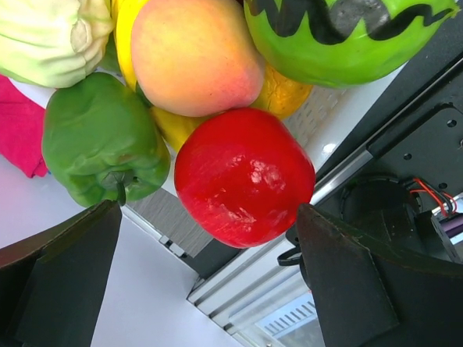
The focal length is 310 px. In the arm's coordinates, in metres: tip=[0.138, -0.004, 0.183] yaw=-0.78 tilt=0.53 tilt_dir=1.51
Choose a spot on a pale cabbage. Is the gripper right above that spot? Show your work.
Pale cabbage: pixel (37, 26)
Spot straight below the gripper: (210, 200)
Error right in the image ≈ -0.102 m
Error up in the image ≈ 0.076 m
Image right, in the arm's axes = (cos(yaw), sin(yaw)) = (cos(-0.78), sin(-0.78)) = (0.711, -0.703)
Image up, in the arm's axes = (-sin(yaw), cos(yaw)) = (0.703, 0.711)
Move = error right × image right + error up × image up = -0.102 × (0.711, -0.703) + 0.076 × (0.703, 0.711) = (-0.019, 0.126) m
Goal = tip + move = (0.138, -0.004) + (-0.019, 0.126) = (0.119, 0.122) m
Distance to move = √((-0.019)² + 0.126²) = 0.127 m
Lined up (within 0.02 m)? 0.127 ≥ 0.02, so no
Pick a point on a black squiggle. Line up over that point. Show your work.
Black squiggle: pixel (346, 26)
Spot straight below the gripper: (210, 200)
Error right in the image ≈ 0.049 m
Error up in the image ≈ 0.080 m
Image right, in the arm's axes = (cos(yaw), sin(yaw)) = (cos(-0.78), sin(-0.78)) = (0.711, -0.703)
Image up, in the arm's axes = (-sin(yaw), cos(yaw)) = (0.703, 0.711)
Move = error right × image right + error up × image up = 0.049 × (0.711, -0.703) + 0.080 × (0.703, 0.711) = (0.091, 0.022) m
Goal = tip + move = (0.138, -0.004) + (0.091, 0.022) = (0.229, 0.018) m
Distance to move = √(0.091² + 0.022²) = 0.094 m
Lined up to begin with (within 0.02 m)? 0.094 ≥ 0.02, so no
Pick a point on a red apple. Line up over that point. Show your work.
Red apple: pixel (244, 178)
Spot straight below the gripper: (210, 200)
Error right in the image ≈ 0.015 m
Error up in the image ≈ 0.011 m
Image right, in the arm's axes = (cos(yaw), sin(yaw)) = (cos(-0.78), sin(-0.78)) = (0.711, -0.703)
Image up, in the arm's axes = (-sin(yaw), cos(yaw)) = (0.703, 0.711)
Move = error right × image right + error up × image up = 0.015 × (0.711, -0.703) + 0.011 × (0.703, 0.711) = (0.018, -0.003) m
Goal = tip + move = (0.138, -0.004) + (0.018, -0.003) = (0.156, -0.007) m
Distance to move = √(0.018² + (-0.003)²) = 0.018 m
Lined up to begin with (within 0.02 m)? 0.018 < 0.02, so yes
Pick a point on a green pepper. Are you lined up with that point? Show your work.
Green pepper: pixel (100, 139)
Spot straight below the gripper: (210, 200)
Error right in the image ≈ -0.068 m
Error up in the image ≈ 0.020 m
Image right, in the arm's axes = (cos(yaw), sin(yaw)) = (cos(-0.78), sin(-0.78)) = (0.711, -0.703)
Image up, in the arm's axes = (-sin(yaw), cos(yaw)) = (0.703, 0.711)
Move = error right × image right + error up × image up = -0.068 × (0.711, -0.703) + 0.020 × (0.703, 0.711) = (-0.034, 0.062) m
Goal = tip + move = (0.138, -0.004) + (-0.034, 0.062) = (0.104, 0.058) m
Distance to move = √((-0.034)² + 0.062²) = 0.071 m
Lined up (within 0.02 m)? 0.071 ≥ 0.02, so no
